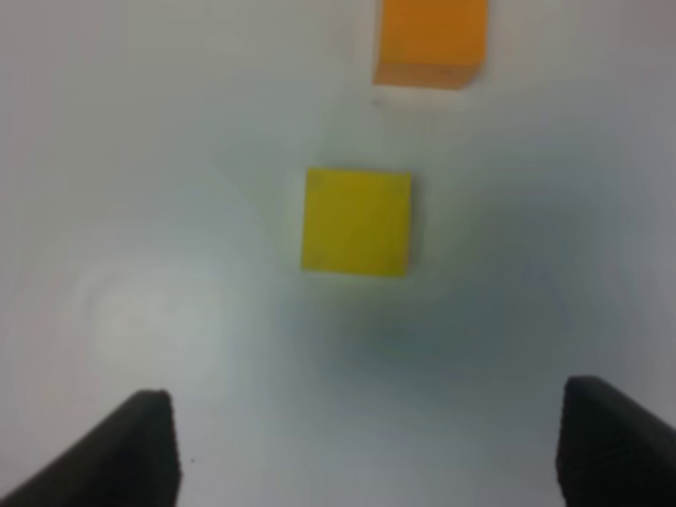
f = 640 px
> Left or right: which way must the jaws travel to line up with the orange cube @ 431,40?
Right.
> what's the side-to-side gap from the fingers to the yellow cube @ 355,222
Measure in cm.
Right by 0.7 cm.
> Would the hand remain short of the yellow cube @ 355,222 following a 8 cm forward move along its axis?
Yes.
